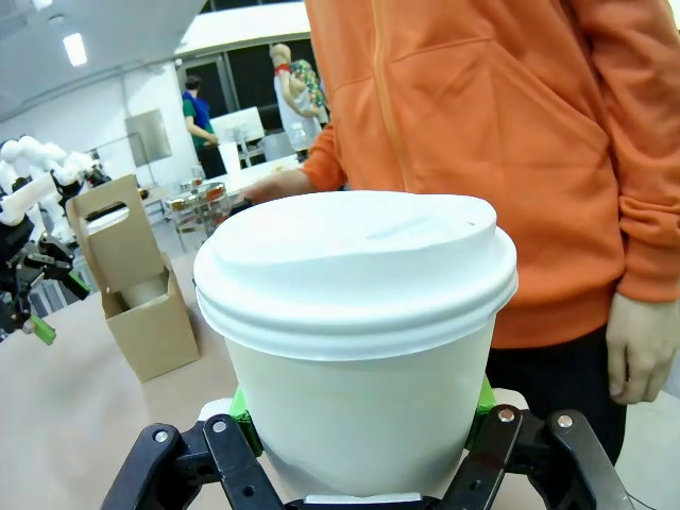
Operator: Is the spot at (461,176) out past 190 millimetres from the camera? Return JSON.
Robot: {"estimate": true}
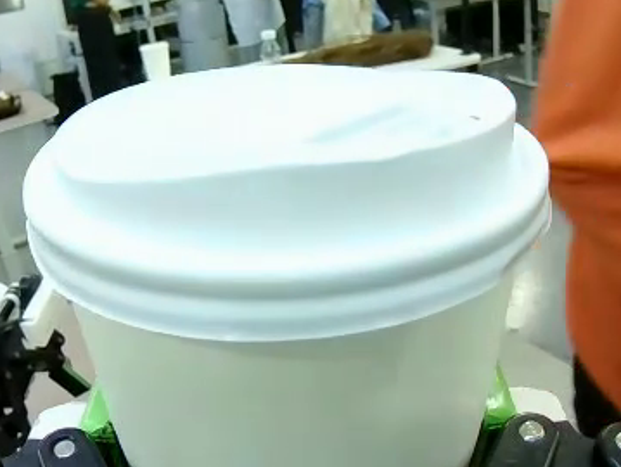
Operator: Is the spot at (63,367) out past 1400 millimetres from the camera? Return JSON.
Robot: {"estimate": false}
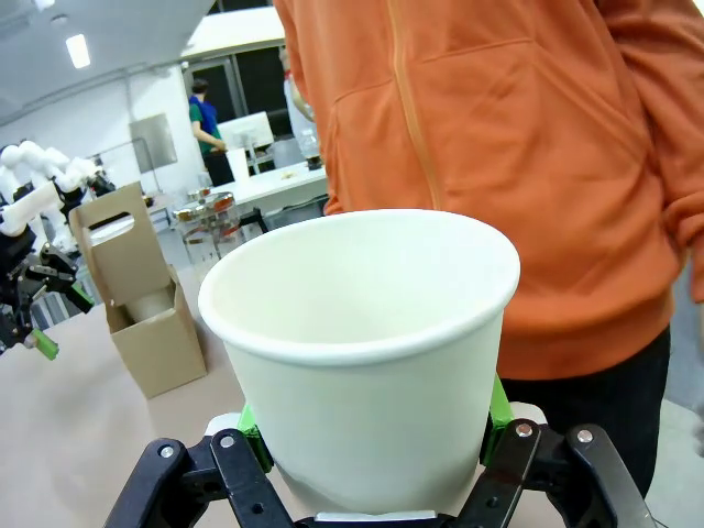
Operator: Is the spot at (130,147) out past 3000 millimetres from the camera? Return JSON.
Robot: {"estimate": true}
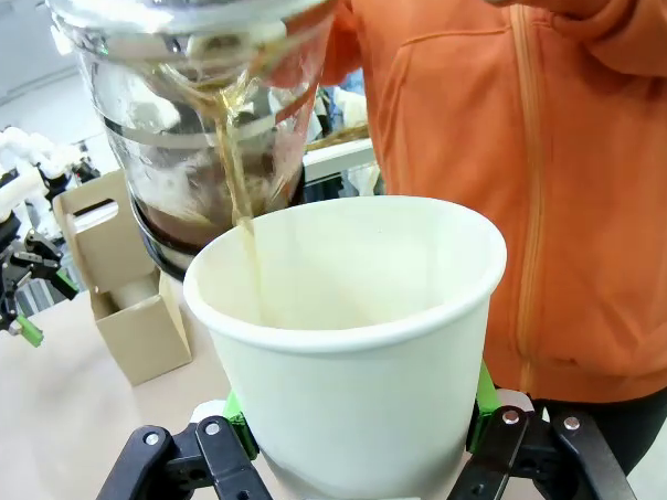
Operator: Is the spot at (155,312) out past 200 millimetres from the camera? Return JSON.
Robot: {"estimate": true}
